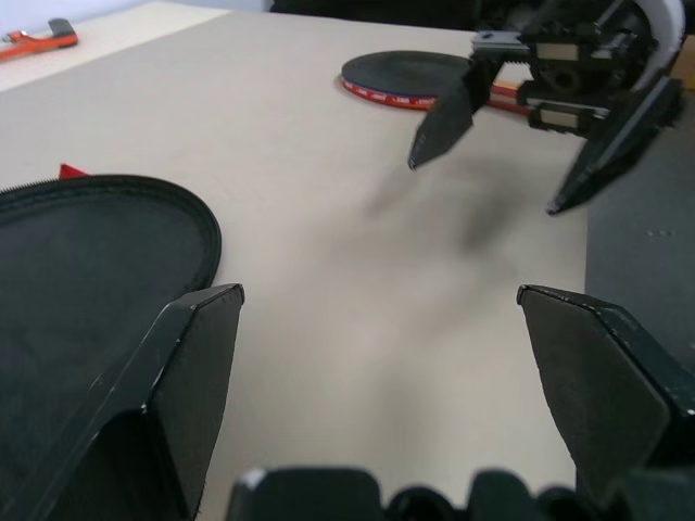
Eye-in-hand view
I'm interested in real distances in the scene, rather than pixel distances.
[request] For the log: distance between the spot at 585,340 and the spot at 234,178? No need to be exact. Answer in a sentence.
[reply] I get 27 centimeters.
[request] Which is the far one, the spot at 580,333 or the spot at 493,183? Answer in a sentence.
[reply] That's the spot at 493,183.
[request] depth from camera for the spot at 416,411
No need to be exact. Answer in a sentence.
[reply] The depth is 17 centimeters.
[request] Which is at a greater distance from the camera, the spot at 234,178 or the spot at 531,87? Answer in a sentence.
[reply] The spot at 234,178, it's more distant.
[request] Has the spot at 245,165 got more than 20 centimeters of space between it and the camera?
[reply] Yes.
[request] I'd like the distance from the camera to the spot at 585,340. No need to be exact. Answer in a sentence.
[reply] I'd estimate 8 centimeters.
